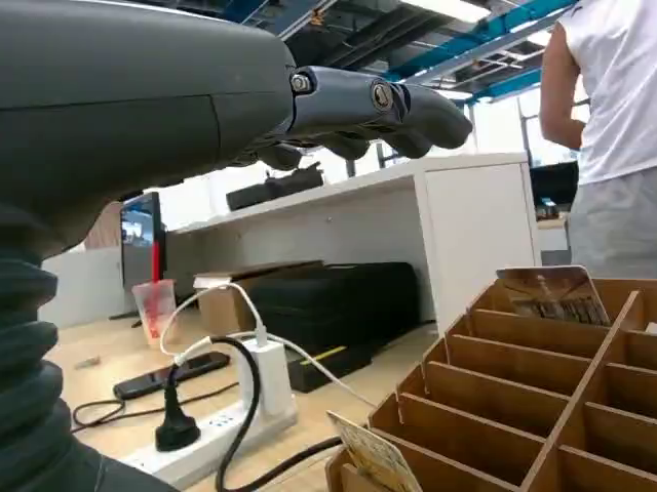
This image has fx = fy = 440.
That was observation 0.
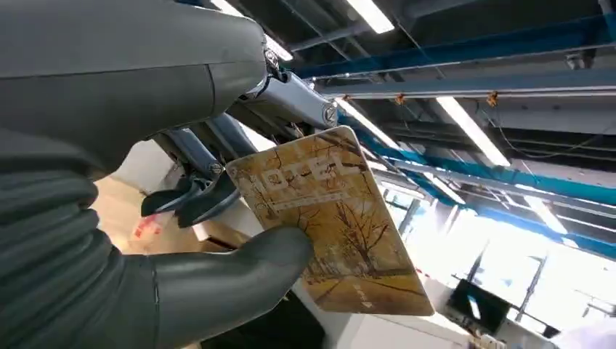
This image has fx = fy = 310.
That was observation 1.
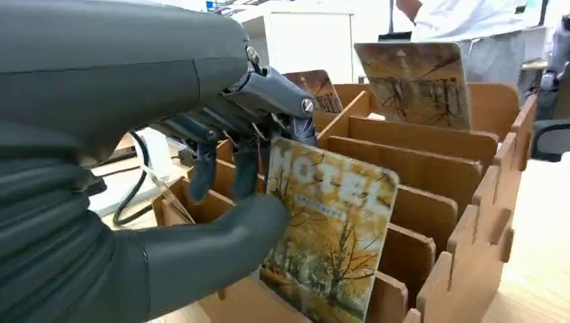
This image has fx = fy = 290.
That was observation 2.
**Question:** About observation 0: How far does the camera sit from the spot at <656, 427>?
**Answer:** around 7.0 inches

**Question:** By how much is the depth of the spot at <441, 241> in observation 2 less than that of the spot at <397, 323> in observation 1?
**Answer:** 8.4 inches

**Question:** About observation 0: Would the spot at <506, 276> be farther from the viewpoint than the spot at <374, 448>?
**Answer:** yep

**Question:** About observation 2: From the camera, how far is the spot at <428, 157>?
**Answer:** around 6.7 inches

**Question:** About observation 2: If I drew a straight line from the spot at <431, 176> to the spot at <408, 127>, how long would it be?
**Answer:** around 1.7 inches

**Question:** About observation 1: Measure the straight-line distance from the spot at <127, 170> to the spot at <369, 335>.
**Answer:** around 53.7 inches

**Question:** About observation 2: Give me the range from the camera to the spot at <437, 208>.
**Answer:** around 5.8 inches

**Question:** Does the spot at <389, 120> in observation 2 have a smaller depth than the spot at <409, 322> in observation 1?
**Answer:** yep

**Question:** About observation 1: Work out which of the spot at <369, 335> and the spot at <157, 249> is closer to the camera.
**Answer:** the spot at <369, 335>

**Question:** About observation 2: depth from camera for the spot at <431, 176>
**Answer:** around 6.9 inches

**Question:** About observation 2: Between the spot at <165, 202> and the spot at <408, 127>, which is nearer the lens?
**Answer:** the spot at <408, 127>

